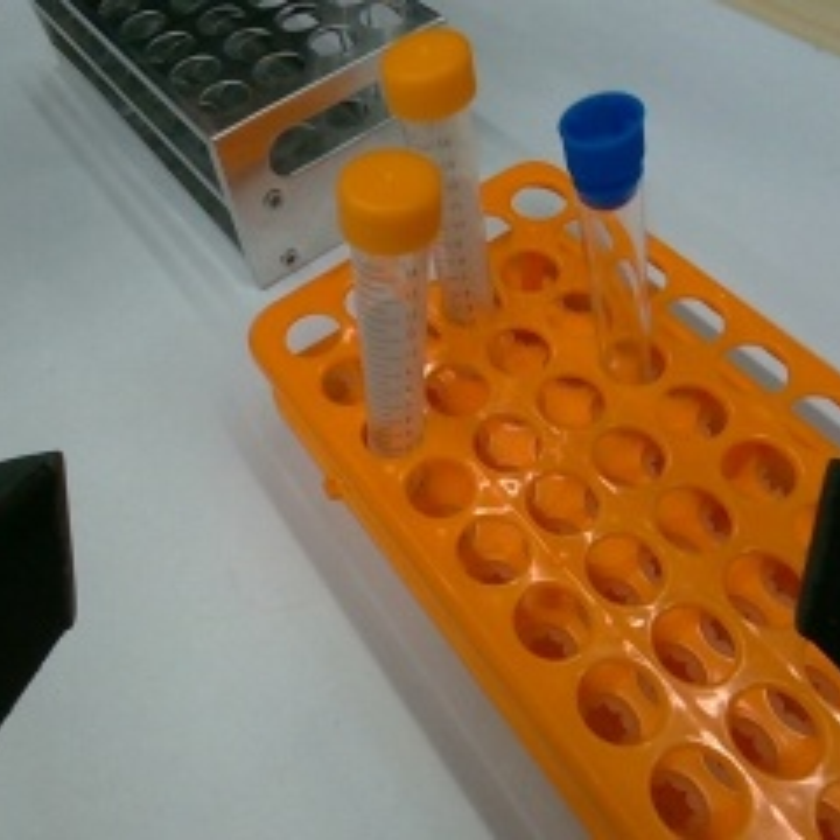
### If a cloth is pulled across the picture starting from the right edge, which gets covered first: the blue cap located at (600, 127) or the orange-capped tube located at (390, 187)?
the blue cap

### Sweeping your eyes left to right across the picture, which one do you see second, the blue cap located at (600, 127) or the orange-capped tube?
the blue cap

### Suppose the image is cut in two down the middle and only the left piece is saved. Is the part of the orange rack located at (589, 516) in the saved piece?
no

